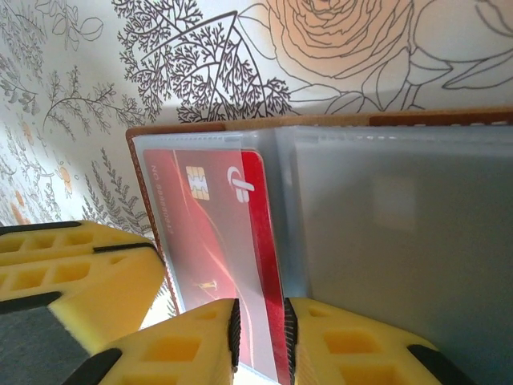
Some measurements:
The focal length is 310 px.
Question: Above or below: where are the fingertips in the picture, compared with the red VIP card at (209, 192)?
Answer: below

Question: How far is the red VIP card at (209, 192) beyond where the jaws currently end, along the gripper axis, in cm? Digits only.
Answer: 1.6

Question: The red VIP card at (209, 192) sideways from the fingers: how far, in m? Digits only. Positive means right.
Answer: -0.016

